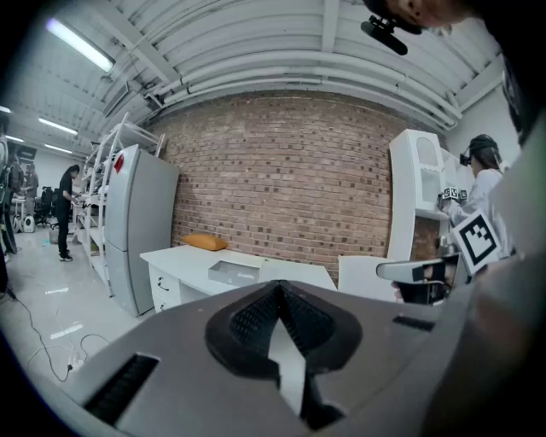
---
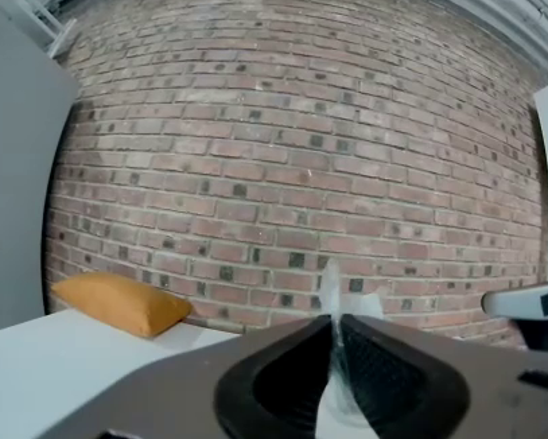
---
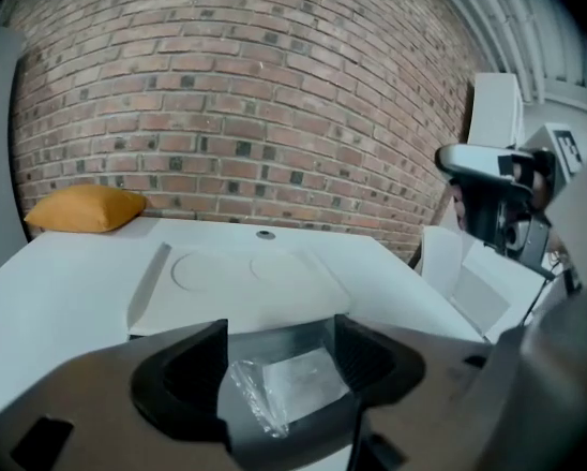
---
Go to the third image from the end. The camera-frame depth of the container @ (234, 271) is 26.8 inches.
